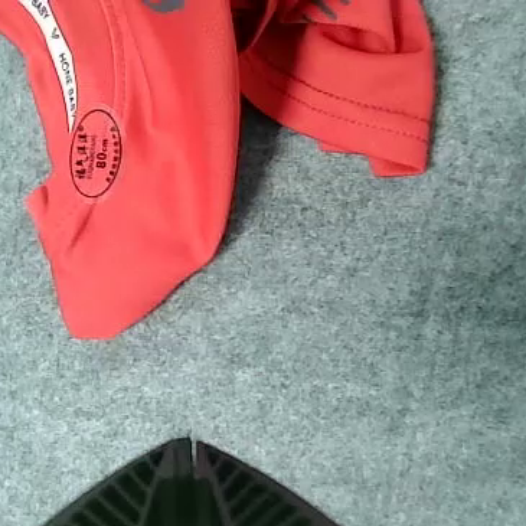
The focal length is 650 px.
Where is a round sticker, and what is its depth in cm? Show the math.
Pixel: (94, 147)
Endpoints: (96, 110), (96, 196)
Size in pixels = 196 - 110 = 86 px
Actual size ≈ 3.3 cm
Depth = focal length × actual size / size in pixels = 650 × 3.3 / 86 = 24.9 cm
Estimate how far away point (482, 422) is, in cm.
23.2
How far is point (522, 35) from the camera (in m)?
0.228
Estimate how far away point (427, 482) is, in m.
0.236
